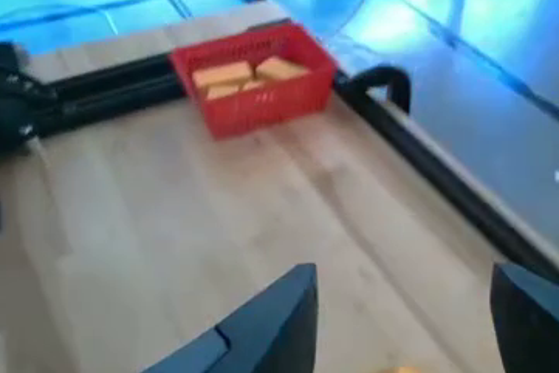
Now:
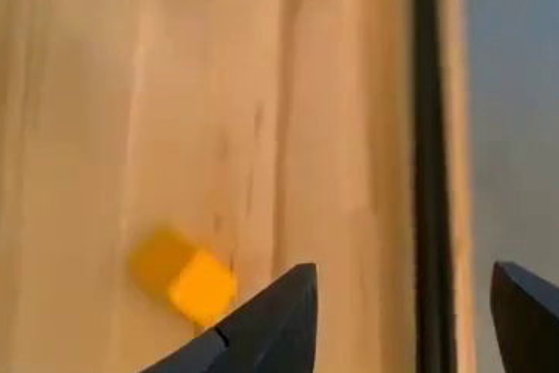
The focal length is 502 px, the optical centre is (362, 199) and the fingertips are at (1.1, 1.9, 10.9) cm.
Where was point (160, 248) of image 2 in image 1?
out of view
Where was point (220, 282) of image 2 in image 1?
out of view
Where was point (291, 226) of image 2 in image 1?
[440, 328]
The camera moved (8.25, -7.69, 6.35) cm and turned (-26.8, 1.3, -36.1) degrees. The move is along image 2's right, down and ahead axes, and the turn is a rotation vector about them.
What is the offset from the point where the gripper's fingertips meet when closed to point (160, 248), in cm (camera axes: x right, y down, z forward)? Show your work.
Match in image 1: out of view, so can't triangulate
Depth: about 28.5 cm
Right of the camera = (x - centre x) * depth / focal length = (160 - 362) * 28.5 / 502 = -11.5 cm
Down from the camera = (y - centre y) * depth / focal length = (248 - 199) * 28.5 / 502 = 2.8 cm
From the fingertips = (right, down, depth) - fingertips = (-11.5, 2.8, 28.5) - (1.1, 1.9, 10.9) = (-12.6, 0.9, 17.6) cm
Between the fingers? no
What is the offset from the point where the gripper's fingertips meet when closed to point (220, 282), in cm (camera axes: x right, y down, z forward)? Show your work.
Match in image 1: out of view, so can't triangulate
Depth: about 28.5 cm
Right of the camera = (x - centre x) * depth / focal length = (220 - 362) * 28.5 / 502 = -8.1 cm
Down from the camera = (y - centre y) * depth / focal length = (282 - 199) * 28.5 / 502 = 4.7 cm
From the fingertips = (right, down, depth) - fingertips = (-8.1, 4.7, 28.5) - (1.1, 1.9, 10.9) = (-9.2, 2.8, 17.6) cm
Between the fingers? no
